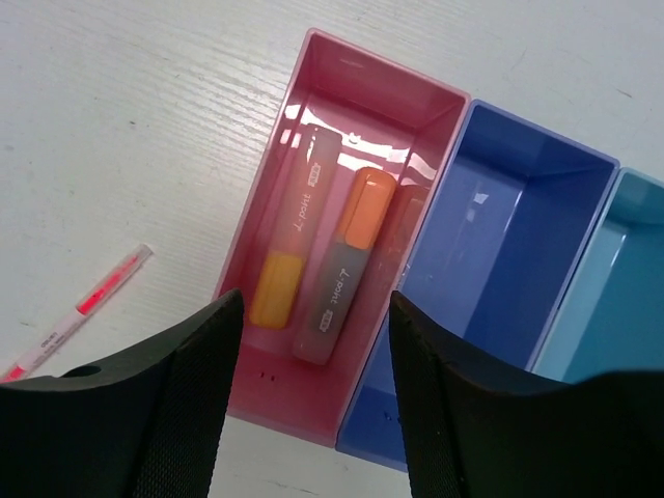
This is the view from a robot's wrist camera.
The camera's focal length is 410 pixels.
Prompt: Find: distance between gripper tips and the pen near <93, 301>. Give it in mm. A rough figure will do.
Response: roughly 159 mm

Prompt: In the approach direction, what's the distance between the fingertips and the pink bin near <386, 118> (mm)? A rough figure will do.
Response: 126 mm forward.

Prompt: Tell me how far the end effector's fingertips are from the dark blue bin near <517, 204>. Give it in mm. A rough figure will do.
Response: 161 mm.

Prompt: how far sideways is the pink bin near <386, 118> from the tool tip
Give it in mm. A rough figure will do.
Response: 37 mm to the right, approximately.

